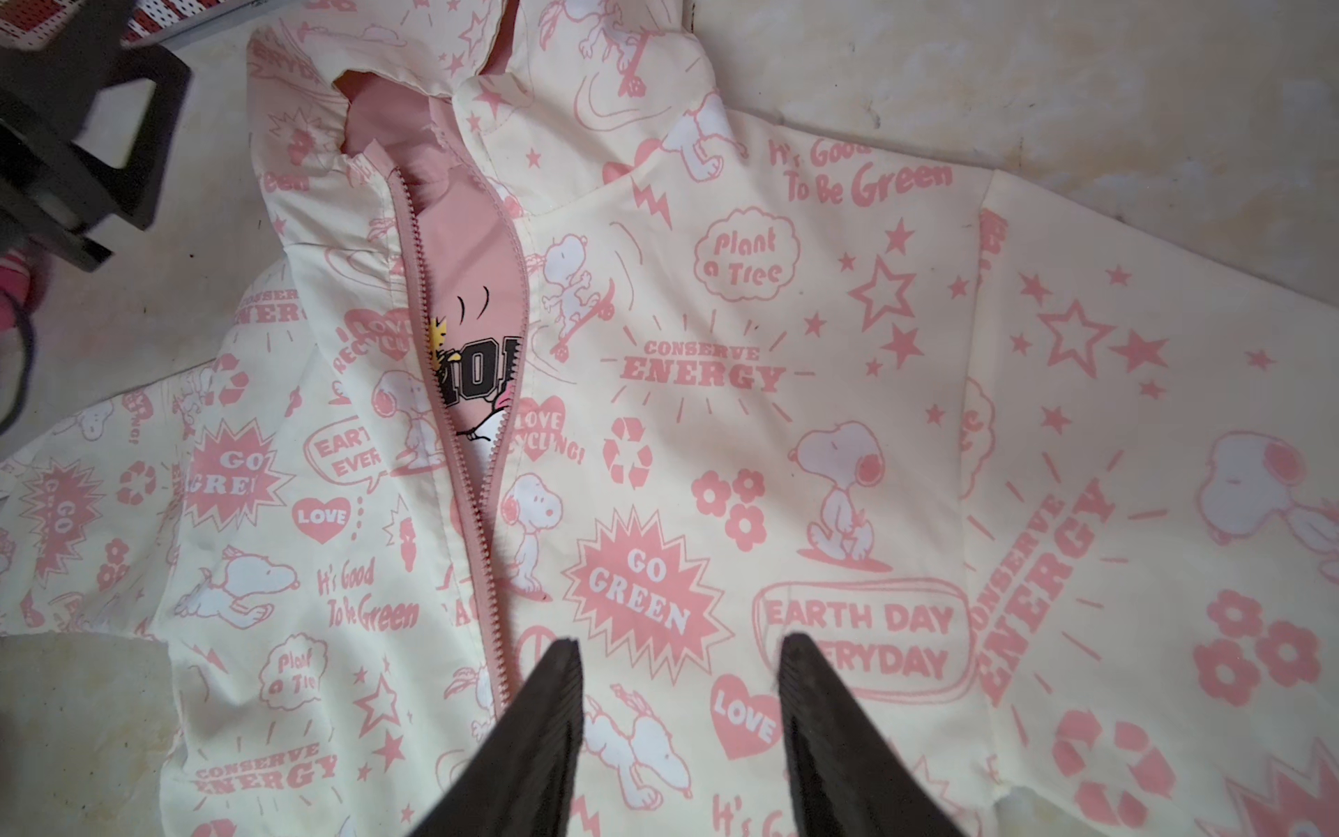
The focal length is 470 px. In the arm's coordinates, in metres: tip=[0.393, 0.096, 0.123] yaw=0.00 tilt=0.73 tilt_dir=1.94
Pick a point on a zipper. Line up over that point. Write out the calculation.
Zipper: at (415, 266)
Spot straight below the gripper: (749, 603)
Offset right in the image ~ -0.179 m
Offset up in the image ~ 0.156 m
Image right, in the arm's axes = (cos(yaw), sin(yaw)) = (cos(0.00), sin(0.00)) = (1.000, 0.000)
Image up, in the arm's axes = (-sin(yaw), cos(yaw)) = (0.000, 1.000)
Move = offset right * image right + offset up * image up = -0.179 * (1.000, 0.000) + 0.156 * (0.000, 1.000) = (-0.179, 0.156) m
New position = tip + move = (0.393, 0.096) + (-0.179, 0.156) = (0.214, 0.252) m
Length of the move = sqrt((-0.179)**2 + 0.156**2) = 0.237 m
Lined up before moving (within 0.02 m)? 0.237 >= 0.02, so no
